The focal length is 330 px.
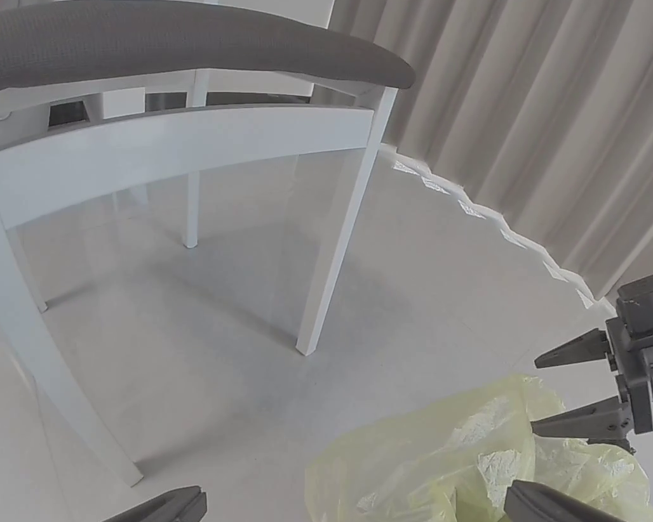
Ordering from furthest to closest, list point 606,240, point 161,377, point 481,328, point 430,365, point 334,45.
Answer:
point 606,240 > point 481,328 > point 430,365 > point 161,377 > point 334,45

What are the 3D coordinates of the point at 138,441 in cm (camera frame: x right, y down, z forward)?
(-25.8, 23.0, 36.3)

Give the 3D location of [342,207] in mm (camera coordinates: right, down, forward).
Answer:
(18, -65, 397)

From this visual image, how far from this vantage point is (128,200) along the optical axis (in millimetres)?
828

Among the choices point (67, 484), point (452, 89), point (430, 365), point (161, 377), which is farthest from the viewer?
point (452, 89)

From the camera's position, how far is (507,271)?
0.994 m

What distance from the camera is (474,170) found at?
1.378 metres

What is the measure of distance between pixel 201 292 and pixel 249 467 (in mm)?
349

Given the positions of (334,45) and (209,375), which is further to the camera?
(209,375)

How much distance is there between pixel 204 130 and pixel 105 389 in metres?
0.421

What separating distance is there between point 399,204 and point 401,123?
0.644m

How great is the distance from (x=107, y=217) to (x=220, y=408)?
1.962ft

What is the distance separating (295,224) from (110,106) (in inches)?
24.04

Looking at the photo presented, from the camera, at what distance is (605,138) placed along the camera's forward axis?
94.6cm

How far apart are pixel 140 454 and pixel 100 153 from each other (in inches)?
15.14

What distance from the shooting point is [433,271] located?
2.862 ft

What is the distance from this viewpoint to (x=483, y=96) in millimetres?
1257

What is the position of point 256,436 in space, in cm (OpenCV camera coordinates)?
(-10.1, 24.1, 41.1)

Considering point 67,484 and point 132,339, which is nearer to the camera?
point 67,484

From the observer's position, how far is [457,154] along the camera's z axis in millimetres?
1410

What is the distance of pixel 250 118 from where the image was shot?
222mm

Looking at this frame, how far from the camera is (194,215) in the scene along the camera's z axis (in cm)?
68.0

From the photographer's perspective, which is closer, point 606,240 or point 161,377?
point 161,377
